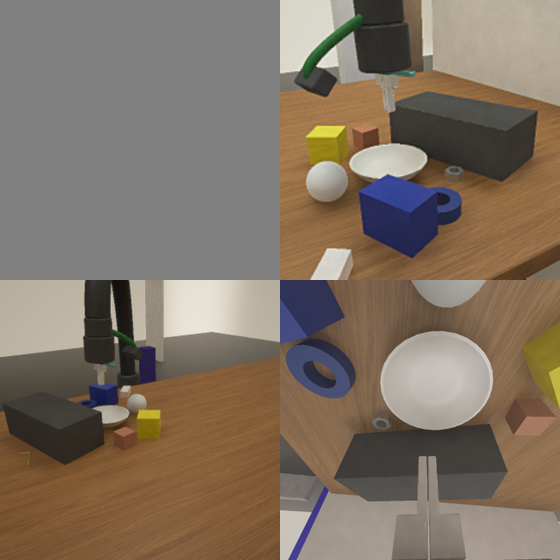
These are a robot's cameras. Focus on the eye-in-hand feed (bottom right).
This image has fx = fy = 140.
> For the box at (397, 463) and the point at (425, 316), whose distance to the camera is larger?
The box at (397, 463)
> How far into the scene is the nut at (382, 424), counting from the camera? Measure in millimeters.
Around 236 mm
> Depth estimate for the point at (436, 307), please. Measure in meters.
Around 0.132 m
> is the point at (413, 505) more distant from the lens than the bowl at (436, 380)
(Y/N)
Y
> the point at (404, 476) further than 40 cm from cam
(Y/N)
N
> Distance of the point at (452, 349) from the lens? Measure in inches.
Around 5.7 in
